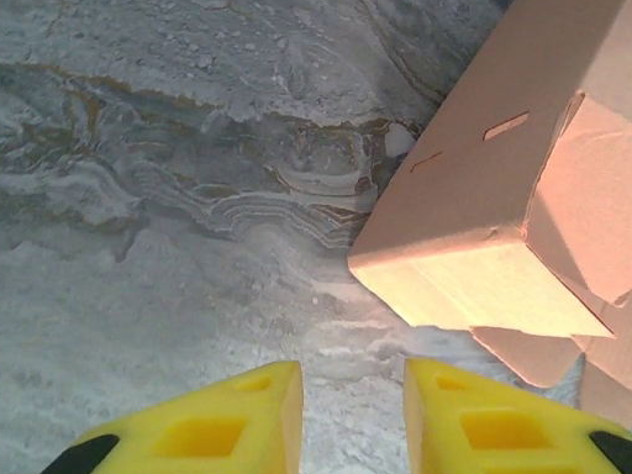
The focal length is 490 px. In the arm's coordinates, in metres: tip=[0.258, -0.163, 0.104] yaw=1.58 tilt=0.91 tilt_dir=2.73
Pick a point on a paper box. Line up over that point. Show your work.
Paper box: pixel (540, 194)
Spot straight below the gripper: (231, 386)
Offset right in the image ≈ 0.050 m
Offset up in the image ≈ 0.046 m
Image right, in the arm's axes = (cos(yaw), sin(yaw)) = (cos(1.58), sin(1.58)) = (-0.009, 1.000)
Image up, in the arm's axes = (-sin(yaw), cos(yaw)) = (-1.000, -0.009)
Move = offset right × image right + offset up × image up = 0.050 × (-0.009, 1.000) + 0.046 × (-1.000, -0.009) = (-0.046, 0.050) m
Target = tip + move = (0.258, -0.163) + (-0.046, 0.050) = (0.212, -0.113) m
Length of the move = √((-0.046)² + 0.050²) = 0.068 m
Already lined up (within 0.02 m)? 0.068 ≥ 0.02, so no
